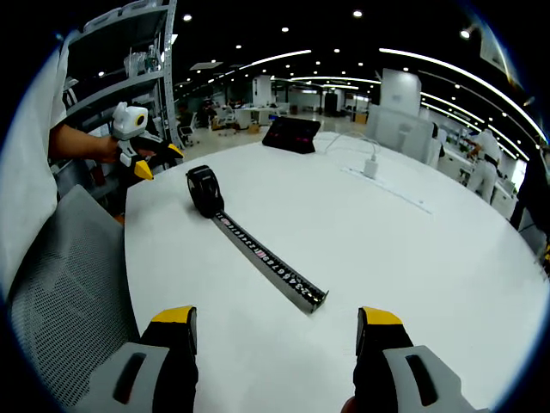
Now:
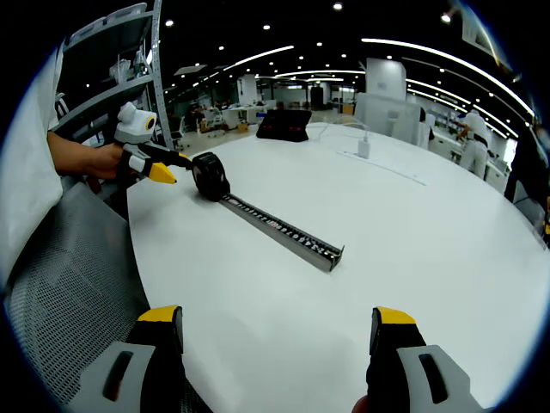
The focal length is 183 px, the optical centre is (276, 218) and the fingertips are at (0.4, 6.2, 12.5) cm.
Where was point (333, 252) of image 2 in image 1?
[316, 294]
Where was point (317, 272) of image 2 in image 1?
[298, 312]
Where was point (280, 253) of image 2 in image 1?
[263, 287]
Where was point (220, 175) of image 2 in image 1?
[214, 191]
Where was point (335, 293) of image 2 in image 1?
[313, 337]
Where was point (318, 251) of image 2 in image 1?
[301, 292]
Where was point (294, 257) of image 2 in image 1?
[277, 294]
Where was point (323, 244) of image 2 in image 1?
[308, 284]
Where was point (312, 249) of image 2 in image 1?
[296, 288]
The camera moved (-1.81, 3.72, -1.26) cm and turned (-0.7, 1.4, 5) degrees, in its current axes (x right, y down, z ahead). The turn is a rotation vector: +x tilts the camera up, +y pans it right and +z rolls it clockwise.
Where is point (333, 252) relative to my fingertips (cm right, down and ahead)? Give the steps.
Match in image 1: (316, 294)
Lens distortion: too large to triangulate
Depth ≈ 19.7 cm
Right of the camera ≈ 6.3 cm
Down from the camera ≈ 3.8 cm
Offset = (right, down, depth) - fingertips = (6.3, 3.8, 19.7) - (0.4, 6.2, 12.5) = (5.9, -2.4, 7.2) cm
Between the fingers? no
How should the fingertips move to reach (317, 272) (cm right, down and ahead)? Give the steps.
Match in image 1: (298, 312)
Lens distortion: too large to triangulate
Depth ≈ 19.0 cm
Right of the camera ≈ 4.4 cm
Down from the camera ≈ 5.9 cm
Offset = (right, down, depth) - fingertips = (4.4, 5.9, 19.0) - (0.4, 6.2, 12.5) = (4.0, -0.3, 6.5) cm
Between the fingers? no
